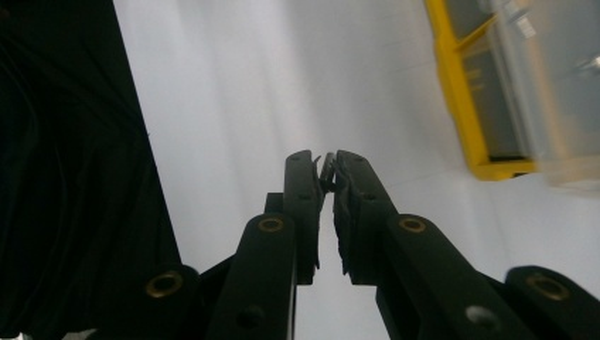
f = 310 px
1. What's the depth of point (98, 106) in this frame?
About 37.9 cm.
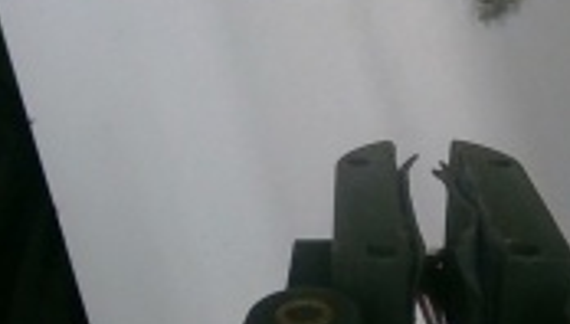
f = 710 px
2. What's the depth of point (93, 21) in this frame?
About 29.6 cm.
